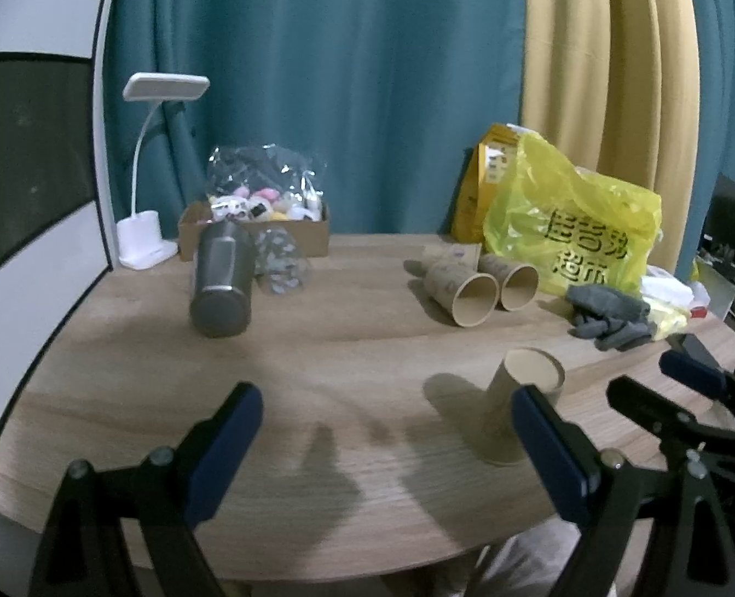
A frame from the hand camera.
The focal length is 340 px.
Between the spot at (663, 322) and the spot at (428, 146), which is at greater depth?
spot at (428, 146)
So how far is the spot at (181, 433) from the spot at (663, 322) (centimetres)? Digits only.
63.7
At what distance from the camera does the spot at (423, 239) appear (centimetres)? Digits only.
69.1
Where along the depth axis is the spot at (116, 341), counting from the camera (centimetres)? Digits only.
32.6
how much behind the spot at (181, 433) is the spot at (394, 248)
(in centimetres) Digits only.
39.0
